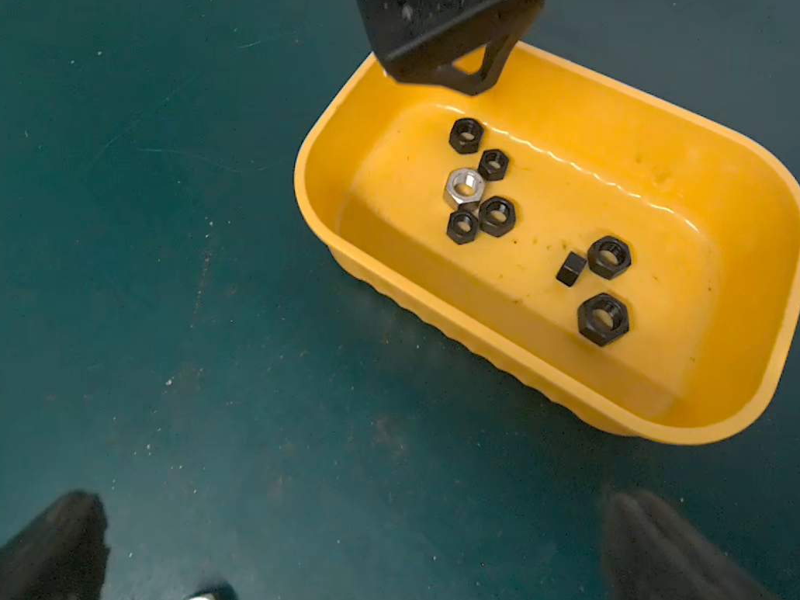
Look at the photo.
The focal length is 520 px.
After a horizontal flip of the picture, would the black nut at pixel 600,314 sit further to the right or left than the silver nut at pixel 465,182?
left
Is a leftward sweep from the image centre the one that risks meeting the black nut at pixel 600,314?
no
